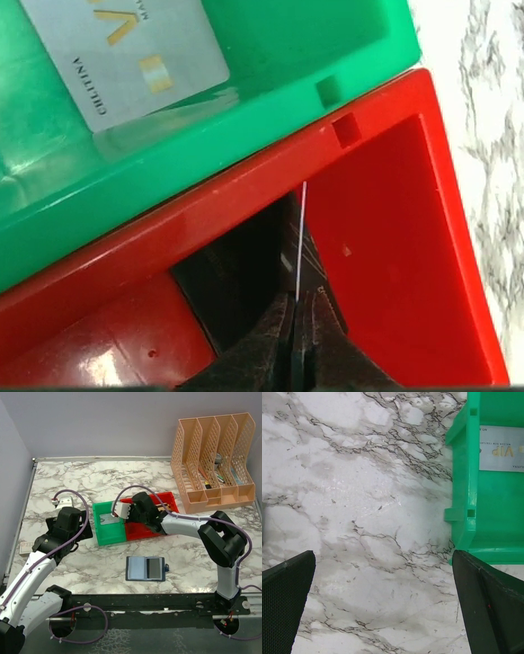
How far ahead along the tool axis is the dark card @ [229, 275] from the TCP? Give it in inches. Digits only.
0.9
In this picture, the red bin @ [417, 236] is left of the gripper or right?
right
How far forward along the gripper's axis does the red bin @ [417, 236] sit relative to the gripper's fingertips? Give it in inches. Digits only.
0.7
